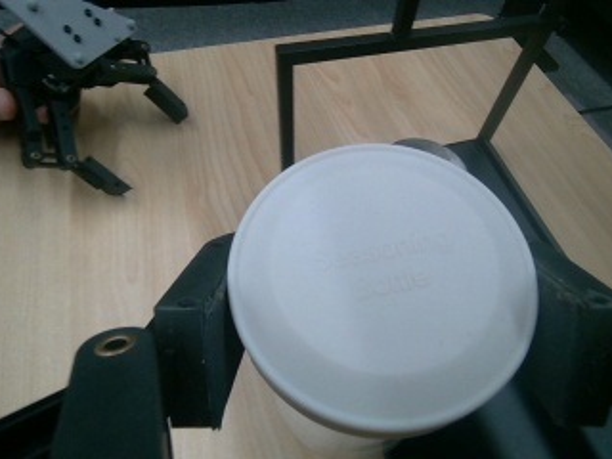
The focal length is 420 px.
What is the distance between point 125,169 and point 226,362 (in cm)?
33.8

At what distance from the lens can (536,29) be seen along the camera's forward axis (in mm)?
295

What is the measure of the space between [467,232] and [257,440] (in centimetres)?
23.2

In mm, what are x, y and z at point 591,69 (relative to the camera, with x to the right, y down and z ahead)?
(1161, -649, 1612)

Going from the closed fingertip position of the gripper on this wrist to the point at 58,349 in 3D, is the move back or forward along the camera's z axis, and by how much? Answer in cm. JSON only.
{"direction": "forward", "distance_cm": 17.9}

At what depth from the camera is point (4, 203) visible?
1.156 feet

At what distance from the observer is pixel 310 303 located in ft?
0.259

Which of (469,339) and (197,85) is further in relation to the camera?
(197,85)

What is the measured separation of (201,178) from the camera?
0.374 metres

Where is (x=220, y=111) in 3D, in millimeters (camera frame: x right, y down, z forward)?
(-84, -117, 420)

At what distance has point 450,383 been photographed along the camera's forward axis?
0.231 ft

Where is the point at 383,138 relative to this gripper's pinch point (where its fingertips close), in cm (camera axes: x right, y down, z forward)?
(6.2, -9.9, 29.8)

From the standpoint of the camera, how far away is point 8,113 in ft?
1.004

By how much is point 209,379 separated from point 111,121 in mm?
396

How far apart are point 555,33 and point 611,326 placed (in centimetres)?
213.1

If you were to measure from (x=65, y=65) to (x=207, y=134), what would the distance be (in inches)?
5.04

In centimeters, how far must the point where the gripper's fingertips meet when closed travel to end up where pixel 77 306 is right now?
27.0

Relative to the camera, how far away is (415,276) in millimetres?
80

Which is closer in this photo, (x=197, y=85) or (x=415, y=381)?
(x=415, y=381)

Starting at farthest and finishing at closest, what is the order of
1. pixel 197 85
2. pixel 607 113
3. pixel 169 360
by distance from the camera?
pixel 607 113, pixel 197 85, pixel 169 360

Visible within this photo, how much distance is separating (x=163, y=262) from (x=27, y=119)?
0.136 m

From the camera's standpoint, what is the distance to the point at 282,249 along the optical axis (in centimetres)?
8.4

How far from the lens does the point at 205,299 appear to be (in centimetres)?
7.2

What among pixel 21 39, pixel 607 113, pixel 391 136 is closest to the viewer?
pixel 21 39

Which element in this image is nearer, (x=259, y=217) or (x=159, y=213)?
(x=259, y=217)

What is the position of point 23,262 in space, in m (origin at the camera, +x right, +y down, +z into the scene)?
(-0.213, 0.025, 0.325)

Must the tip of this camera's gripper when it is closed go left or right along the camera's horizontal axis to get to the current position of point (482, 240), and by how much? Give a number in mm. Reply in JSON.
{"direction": "right", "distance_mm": 21}
